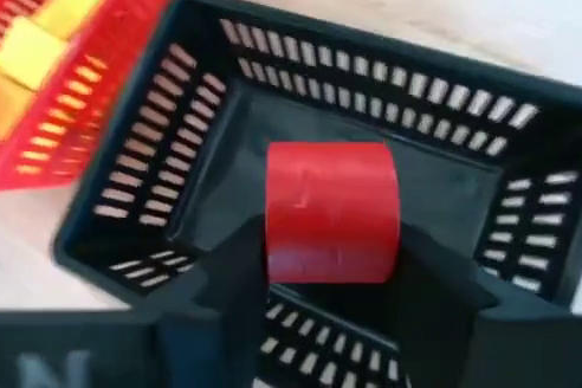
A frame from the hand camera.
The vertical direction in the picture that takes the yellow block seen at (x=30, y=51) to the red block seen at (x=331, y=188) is down.
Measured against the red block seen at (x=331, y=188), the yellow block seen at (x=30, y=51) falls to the left in the image.
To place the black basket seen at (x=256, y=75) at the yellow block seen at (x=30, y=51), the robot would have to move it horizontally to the left in the image.
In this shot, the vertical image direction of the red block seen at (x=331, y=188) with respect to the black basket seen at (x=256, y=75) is down.
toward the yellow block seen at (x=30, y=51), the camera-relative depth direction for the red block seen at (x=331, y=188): farther
